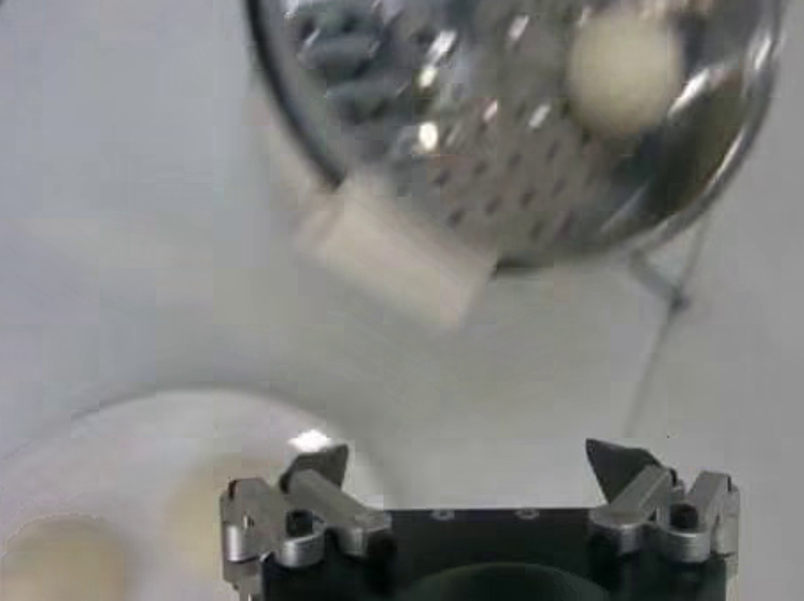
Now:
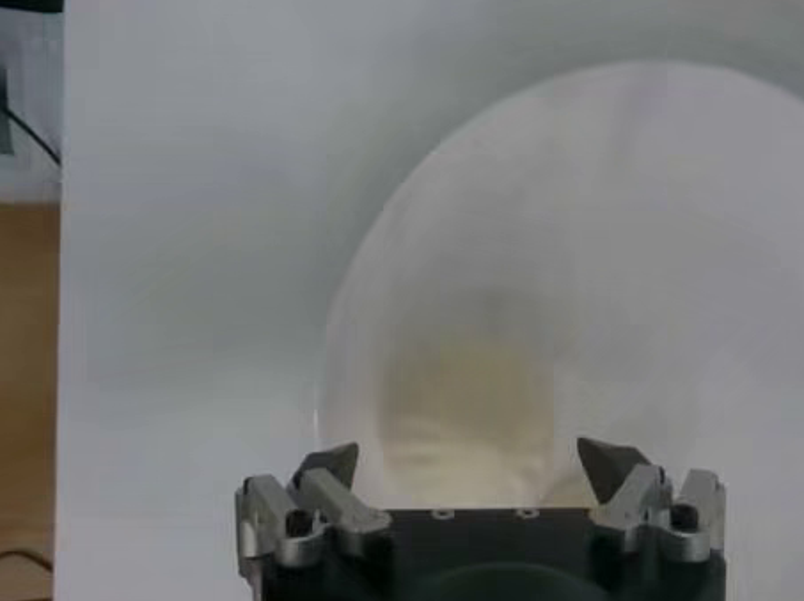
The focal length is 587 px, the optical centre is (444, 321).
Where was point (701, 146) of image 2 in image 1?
[275, 446]
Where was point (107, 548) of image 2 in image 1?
out of view
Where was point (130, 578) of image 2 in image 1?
out of view
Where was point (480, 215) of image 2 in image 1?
[115, 453]
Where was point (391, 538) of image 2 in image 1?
on the gripper
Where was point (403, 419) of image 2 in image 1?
[12, 573]
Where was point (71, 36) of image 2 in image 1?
out of view
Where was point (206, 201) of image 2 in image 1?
out of view
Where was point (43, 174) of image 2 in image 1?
out of view
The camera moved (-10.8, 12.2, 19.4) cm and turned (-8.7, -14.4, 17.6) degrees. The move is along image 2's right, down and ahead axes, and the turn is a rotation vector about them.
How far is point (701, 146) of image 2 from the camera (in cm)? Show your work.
In image 1: (275, 446)
Lens distortion: small
Without the rotation = (275, 446) rotated by (8.7, 14.4, -17.6) degrees = (457, 374)
Parallax in x = 457 - 701 = -244 px
Pixels from centre = 457 - 444 = 13 px
Depth = (focal length * move right - pixels from centre * move ahead) / parallax = (587 * (-10.8) - 13 * 19.4) / (-244) = (-6339.6 - 252.2) / (-244) = -6591.8 / (-244) = 27.0 cm
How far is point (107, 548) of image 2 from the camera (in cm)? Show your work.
In image 1: out of view, so can't triangulate
Depth ≈ 26.4 cm
